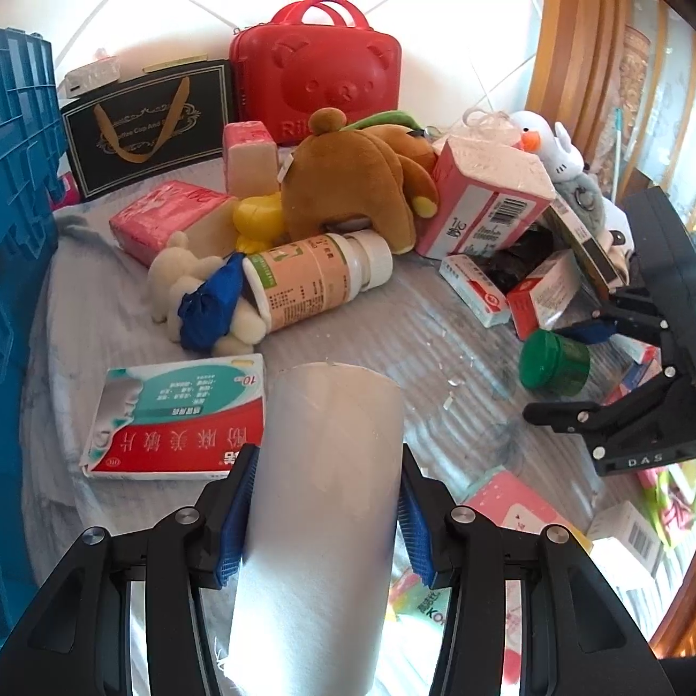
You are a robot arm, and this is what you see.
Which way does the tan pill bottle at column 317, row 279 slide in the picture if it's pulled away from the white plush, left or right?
right
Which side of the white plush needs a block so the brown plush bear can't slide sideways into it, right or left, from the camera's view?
right
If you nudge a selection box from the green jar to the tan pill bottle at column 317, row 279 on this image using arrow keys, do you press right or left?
left
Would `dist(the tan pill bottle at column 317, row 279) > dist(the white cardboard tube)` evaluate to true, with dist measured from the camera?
yes
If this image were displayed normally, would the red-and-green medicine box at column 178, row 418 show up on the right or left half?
left
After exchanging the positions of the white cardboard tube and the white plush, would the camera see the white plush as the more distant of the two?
no
